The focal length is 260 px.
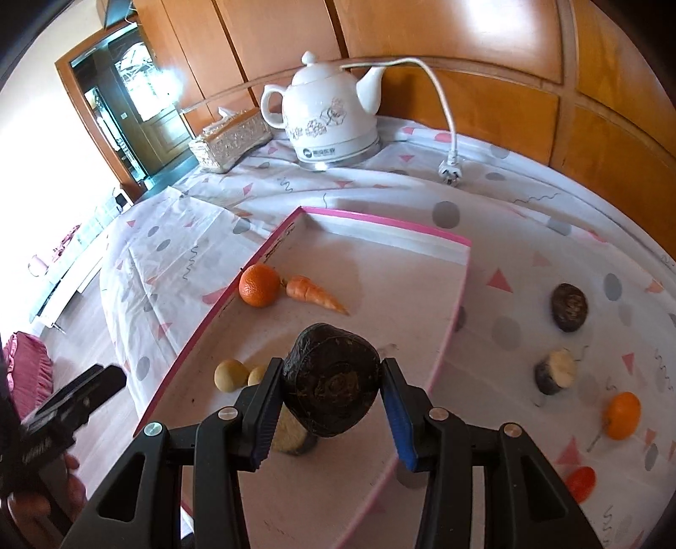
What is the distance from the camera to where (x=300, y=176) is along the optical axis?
0.372m

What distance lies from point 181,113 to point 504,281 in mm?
1564

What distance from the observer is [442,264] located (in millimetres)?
220

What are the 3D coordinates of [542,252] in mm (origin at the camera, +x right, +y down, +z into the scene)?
(220, -44, 205)

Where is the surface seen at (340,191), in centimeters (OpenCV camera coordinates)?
(1.0, -12.5, 30.0)

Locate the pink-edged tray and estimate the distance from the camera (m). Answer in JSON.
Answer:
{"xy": [382, 226], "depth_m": 0.239}

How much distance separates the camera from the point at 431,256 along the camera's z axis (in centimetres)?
22.9

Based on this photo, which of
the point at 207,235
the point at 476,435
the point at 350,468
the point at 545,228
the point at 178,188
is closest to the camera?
the point at 476,435

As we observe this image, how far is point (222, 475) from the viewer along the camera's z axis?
0.162 feet

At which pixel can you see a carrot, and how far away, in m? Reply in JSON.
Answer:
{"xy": [315, 292], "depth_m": 0.220}

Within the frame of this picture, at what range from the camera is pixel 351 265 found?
247 mm

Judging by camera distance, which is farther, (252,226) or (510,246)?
(252,226)

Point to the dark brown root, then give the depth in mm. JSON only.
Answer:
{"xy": [332, 382], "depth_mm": 102}

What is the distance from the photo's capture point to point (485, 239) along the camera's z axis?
23.0 centimetres

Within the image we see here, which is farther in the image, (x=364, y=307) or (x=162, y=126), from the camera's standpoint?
(x=162, y=126)

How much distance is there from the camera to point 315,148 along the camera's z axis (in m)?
0.356

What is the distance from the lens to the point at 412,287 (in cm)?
21.6

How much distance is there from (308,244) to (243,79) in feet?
2.208

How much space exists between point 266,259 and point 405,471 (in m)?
0.226

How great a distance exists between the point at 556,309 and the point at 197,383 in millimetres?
331
